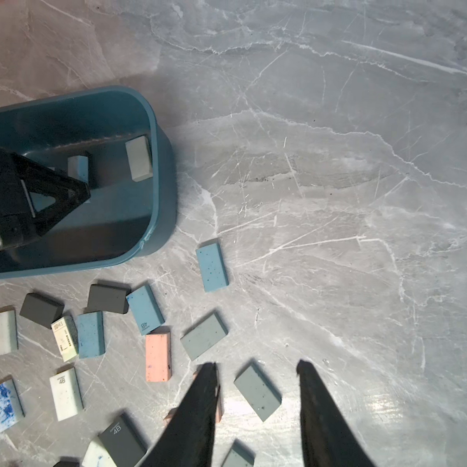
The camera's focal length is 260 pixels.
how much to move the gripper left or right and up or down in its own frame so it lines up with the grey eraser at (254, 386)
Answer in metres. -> Left by 0.005 m, then down by 0.159 m
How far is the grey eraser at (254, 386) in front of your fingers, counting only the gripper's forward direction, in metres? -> 0.104 m
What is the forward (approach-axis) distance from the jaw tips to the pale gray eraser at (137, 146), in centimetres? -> 24.8 cm
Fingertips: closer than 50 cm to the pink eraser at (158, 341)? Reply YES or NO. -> YES
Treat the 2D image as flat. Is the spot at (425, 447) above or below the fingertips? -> Below
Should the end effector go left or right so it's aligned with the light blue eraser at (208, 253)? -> Left
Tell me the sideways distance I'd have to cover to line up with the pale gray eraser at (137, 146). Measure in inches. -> Left by 5.6 in
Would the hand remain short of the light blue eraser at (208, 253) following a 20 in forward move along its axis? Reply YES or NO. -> NO
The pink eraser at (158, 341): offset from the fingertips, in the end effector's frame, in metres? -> Left by 0.107 m, then down by 0.136 m, then forward by 0.135 m
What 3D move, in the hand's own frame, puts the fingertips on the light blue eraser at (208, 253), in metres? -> Left by 0.056 m, then down by 0.061 m, then forward by 0.178 m
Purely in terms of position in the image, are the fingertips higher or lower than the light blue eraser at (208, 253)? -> Lower
